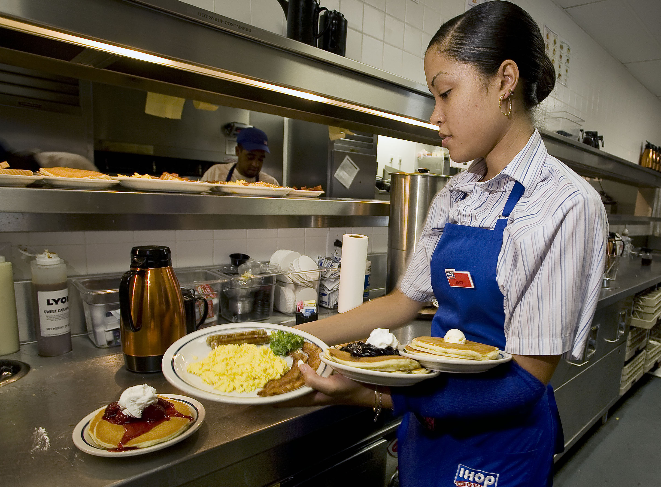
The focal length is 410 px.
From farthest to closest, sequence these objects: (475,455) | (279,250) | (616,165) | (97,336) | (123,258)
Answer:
(616,165) > (279,250) > (123,258) > (97,336) > (475,455)

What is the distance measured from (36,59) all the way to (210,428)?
4.02 feet

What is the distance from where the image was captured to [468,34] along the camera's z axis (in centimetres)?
99

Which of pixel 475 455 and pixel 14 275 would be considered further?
pixel 14 275

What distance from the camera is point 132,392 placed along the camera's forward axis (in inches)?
34.1

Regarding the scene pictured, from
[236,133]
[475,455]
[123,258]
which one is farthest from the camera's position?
[236,133]

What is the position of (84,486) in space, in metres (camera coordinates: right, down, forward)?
(-0.47, 0.46, 0.76)

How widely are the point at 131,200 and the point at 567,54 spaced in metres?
4.15

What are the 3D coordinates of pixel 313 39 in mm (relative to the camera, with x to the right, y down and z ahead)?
(-67, -817, 1645)

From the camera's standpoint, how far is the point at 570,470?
2579 mm

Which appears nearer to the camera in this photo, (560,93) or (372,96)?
(372,96)

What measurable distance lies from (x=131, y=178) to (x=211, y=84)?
0.49 metres

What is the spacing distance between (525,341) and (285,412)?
628mm

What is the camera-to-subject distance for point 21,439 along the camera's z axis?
0.89m

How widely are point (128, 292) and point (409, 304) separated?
864 millimetres

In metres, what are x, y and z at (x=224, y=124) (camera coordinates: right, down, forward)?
(-0.78, -0.86, 2.97)

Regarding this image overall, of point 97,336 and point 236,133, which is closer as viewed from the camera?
point 97,336

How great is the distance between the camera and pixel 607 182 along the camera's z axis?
17.2ft

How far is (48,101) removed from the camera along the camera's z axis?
2.04m

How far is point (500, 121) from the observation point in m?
1.02

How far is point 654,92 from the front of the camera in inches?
228

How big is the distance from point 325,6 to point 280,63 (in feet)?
2.94

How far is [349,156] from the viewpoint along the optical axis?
2.41 metres
